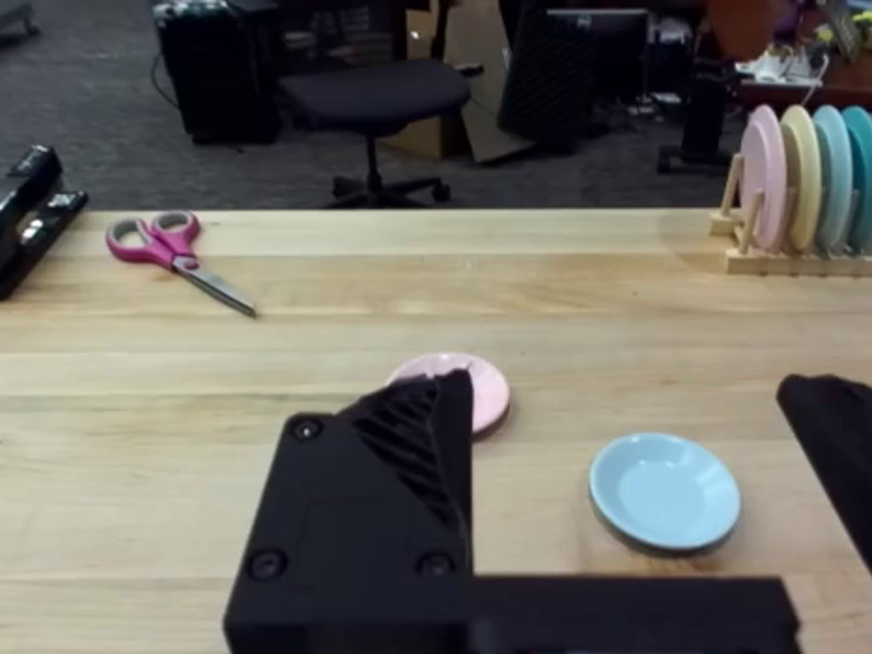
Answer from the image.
Input: narrower than 4 cm, the blue plate at (x=660, y=483)?
(A) No
(B) Yes
Output: (A)
Input: Range to the pink plate at (x=764, y=174)?
(A) 25 cm
(B) 52 cm
Output: (B)
Input: So how far away from us is the blue plate at (x=660, y=483) in this picture?
(A) 26 cm
(B) 38 cm
Output: (B)
